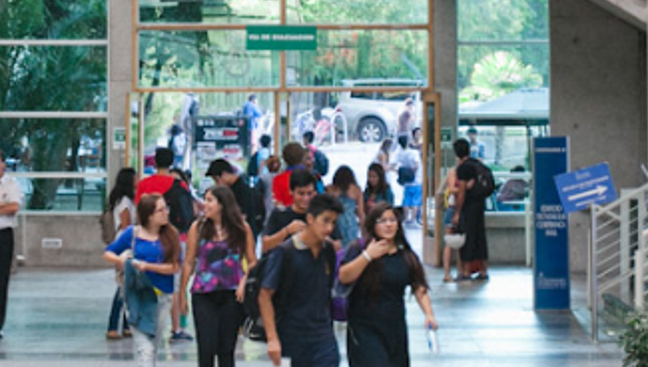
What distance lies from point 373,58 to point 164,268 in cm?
1634

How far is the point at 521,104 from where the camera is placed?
1125 inches

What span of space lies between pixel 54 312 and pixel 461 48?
1117 centimetres

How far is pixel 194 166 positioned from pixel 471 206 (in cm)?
589

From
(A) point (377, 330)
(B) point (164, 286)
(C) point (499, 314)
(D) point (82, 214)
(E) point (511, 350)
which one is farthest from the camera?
(D) point (82, 214)

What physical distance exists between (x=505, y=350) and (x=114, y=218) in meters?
4.21

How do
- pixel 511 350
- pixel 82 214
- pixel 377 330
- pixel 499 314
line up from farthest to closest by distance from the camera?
pixel 82 214
pixel 499 314
pixel 511 350
pixel 377 330

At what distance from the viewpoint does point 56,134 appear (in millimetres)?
27760

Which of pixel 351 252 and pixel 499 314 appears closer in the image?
pixel 351 252

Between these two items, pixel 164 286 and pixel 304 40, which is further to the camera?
pixel 304 40

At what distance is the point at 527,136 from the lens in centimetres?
2857

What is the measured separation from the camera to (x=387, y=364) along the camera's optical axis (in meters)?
10.5

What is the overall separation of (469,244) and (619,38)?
191 inches

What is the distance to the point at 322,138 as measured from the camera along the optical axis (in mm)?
28741

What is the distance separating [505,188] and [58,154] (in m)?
7.53

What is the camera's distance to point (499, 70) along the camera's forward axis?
28685 mm

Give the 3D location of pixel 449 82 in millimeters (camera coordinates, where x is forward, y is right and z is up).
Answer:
(28471, 2138, 1719)

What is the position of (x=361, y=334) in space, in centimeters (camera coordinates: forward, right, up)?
(1051, 24, -94)

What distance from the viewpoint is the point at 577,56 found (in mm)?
27115

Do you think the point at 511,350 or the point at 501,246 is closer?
the point at 511,350

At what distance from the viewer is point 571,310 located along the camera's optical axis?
20.3m

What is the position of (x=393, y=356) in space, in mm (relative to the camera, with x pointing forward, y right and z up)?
(10633, 440, -1092)

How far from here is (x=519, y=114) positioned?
93.6 feet
